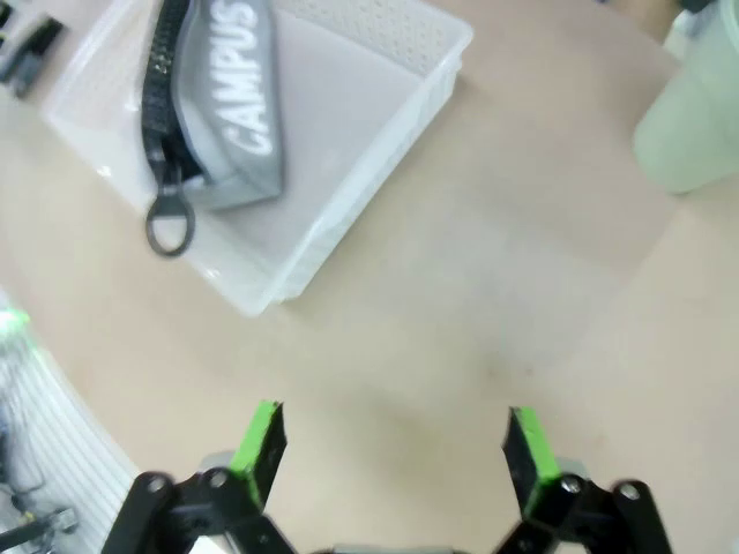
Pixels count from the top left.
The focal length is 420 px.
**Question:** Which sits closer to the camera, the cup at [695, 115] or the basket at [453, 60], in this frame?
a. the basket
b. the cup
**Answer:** b

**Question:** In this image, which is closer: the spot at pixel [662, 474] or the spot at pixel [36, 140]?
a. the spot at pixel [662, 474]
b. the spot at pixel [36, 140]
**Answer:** a

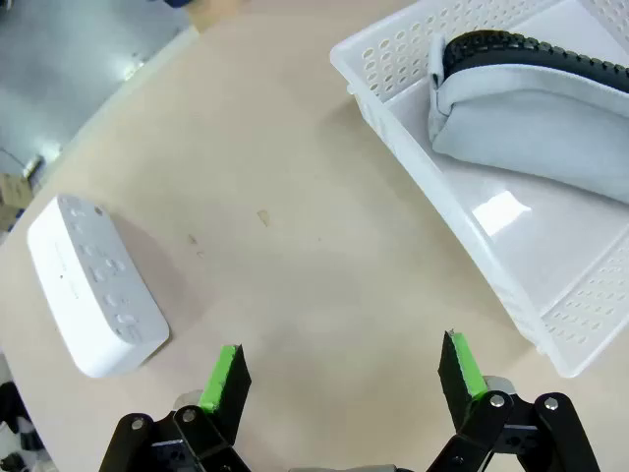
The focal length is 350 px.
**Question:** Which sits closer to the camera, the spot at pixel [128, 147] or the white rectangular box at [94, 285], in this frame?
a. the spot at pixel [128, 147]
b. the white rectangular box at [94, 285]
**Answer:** b

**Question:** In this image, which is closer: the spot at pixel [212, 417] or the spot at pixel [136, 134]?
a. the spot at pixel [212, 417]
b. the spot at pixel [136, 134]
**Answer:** a

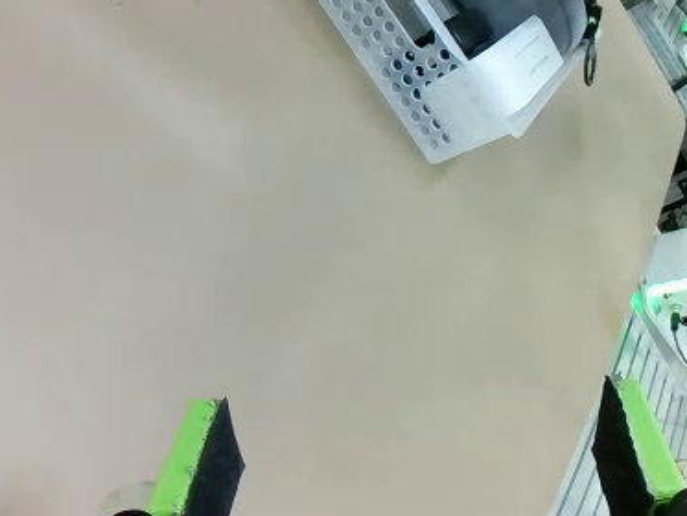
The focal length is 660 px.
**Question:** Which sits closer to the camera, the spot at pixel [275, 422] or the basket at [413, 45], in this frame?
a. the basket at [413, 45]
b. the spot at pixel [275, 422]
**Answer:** b

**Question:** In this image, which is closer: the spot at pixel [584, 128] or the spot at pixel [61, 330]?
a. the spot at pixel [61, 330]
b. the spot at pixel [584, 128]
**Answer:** a

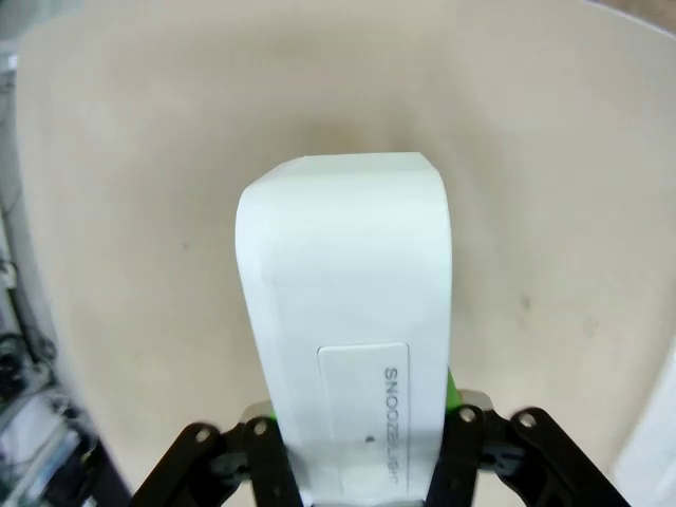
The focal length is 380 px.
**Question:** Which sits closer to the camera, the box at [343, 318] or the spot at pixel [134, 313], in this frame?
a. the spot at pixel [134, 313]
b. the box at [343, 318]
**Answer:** b

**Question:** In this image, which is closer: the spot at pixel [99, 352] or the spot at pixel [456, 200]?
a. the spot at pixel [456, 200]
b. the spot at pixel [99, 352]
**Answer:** a

